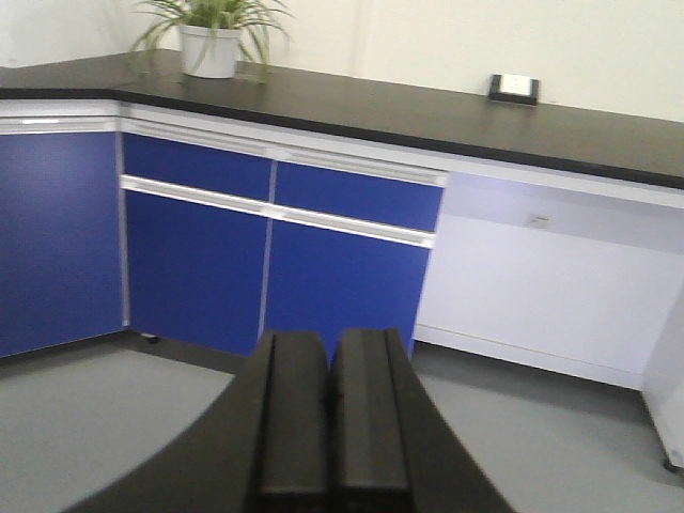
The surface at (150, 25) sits 1.73 meters from the camera.
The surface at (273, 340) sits 0.11 meters from the camera.
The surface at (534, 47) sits 1.64 meters from the camera.
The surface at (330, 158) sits 1.19 meters from the camera.
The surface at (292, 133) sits 1.17 meters from the camera.
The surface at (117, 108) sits 1.25 meters from the camera.
